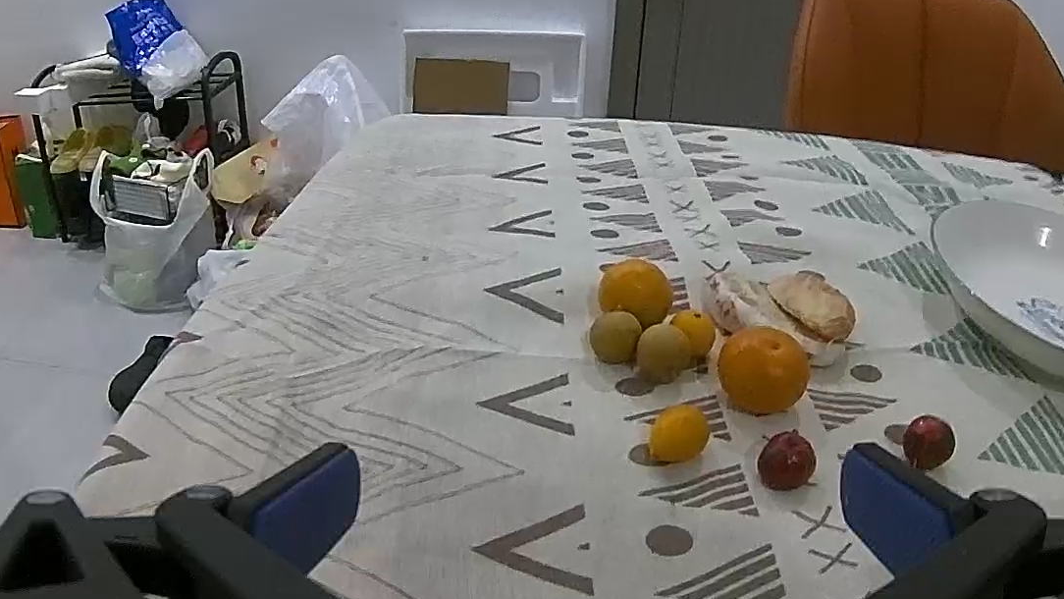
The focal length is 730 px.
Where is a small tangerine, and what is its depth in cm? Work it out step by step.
Pixel: (678, 432)
Edge pixels: (648, 436), (709, 430)
Span in pixels = √((709 − 648)² + (436 − 430)²) = 61 px
Actual span ≈ 2.7 cm
Distance from the camera = focal length × actual span / span in pixels = 730 × 2.7 / 61 = 32.3 cm
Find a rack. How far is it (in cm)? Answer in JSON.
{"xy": [207, 90], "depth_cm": 162.3}
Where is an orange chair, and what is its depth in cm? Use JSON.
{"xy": [929, 66], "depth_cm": 93.1}
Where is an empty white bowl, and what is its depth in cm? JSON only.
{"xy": [1063, 287], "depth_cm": 46.0}
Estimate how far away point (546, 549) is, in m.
0.264
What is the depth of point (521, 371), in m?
0.356
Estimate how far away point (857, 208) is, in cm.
54.5
